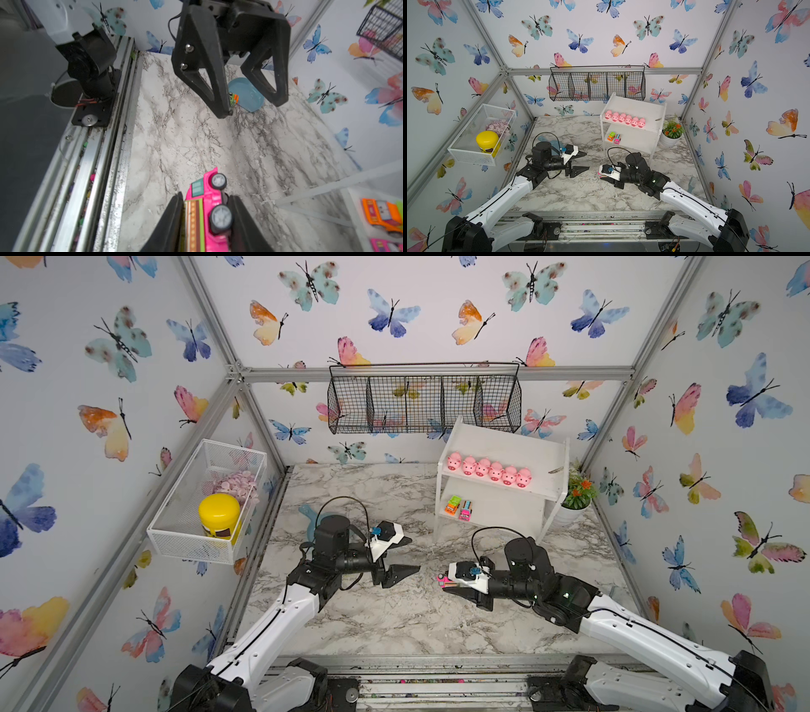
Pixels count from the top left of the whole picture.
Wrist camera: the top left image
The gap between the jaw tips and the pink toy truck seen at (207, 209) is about 14 millimetres.
